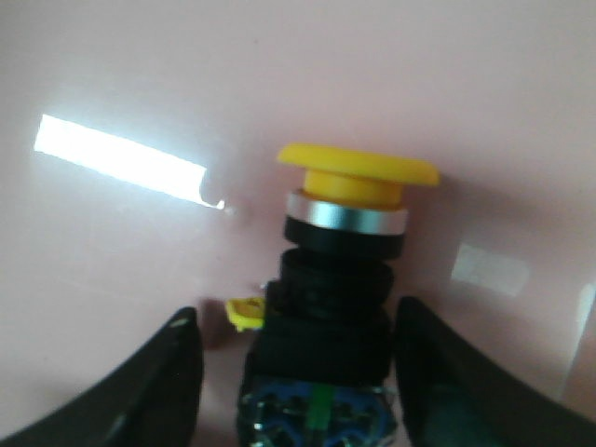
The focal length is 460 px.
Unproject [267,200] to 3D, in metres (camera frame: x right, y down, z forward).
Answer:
(-0.008, -0.003, 0.130)

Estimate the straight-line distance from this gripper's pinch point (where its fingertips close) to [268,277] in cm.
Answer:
2.3

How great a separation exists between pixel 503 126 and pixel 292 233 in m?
0.073

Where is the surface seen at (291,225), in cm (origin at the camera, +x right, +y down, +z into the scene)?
(-0.1, 0.3, 11.0)

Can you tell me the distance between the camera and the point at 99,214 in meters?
0.127

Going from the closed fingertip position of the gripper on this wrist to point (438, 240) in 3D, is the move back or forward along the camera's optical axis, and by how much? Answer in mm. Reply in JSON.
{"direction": "forward", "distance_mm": 18}

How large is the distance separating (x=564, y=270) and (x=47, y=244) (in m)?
0.149

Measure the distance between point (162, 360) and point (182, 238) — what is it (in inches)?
1.55

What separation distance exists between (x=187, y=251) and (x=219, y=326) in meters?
0.023

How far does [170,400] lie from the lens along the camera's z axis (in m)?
0.103

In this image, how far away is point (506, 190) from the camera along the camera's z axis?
5.33 inches

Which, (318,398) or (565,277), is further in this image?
(565,277)

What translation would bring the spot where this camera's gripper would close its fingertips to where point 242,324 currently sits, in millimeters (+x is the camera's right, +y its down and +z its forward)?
(-16, -5, -7)

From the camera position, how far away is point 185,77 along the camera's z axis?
12.7 centimetres

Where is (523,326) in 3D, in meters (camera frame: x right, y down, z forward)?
(0.068, 0.034, 0.138)

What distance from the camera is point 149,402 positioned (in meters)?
0.092

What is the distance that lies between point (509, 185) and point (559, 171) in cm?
1.5

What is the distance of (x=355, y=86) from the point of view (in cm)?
13.1

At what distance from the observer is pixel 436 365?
103 millimetres

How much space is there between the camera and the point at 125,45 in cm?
12.6

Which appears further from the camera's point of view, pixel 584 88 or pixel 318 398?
pixel 584 88

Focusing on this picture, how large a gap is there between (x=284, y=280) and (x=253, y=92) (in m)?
0.055

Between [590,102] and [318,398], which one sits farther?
[590,102]

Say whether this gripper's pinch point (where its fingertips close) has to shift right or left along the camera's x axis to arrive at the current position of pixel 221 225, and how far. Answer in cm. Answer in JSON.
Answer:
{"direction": "left", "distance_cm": 2.4}

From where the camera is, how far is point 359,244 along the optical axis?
0.336ft
